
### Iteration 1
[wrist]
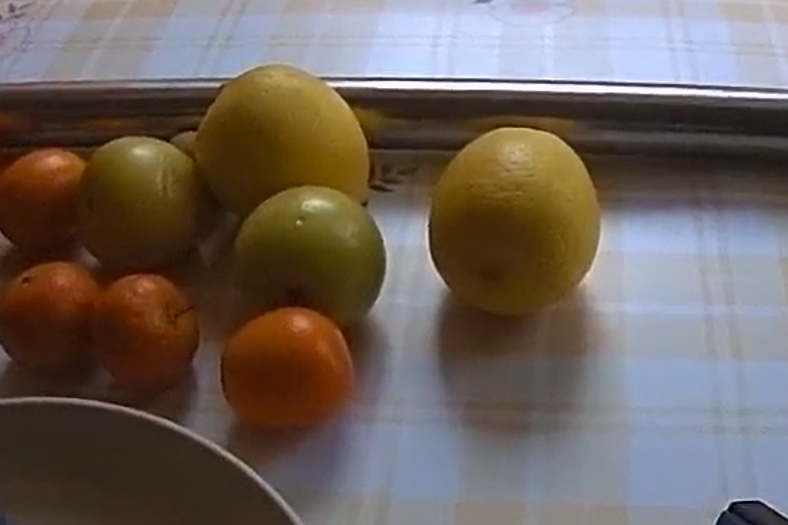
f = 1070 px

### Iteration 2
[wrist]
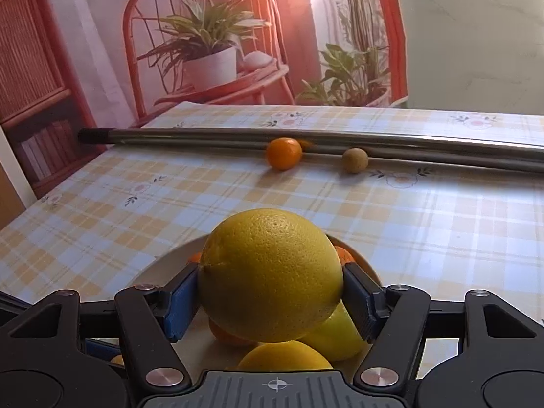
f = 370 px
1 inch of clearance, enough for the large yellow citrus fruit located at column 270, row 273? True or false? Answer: false
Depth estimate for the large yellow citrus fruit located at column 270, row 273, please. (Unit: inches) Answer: 4.3 inches
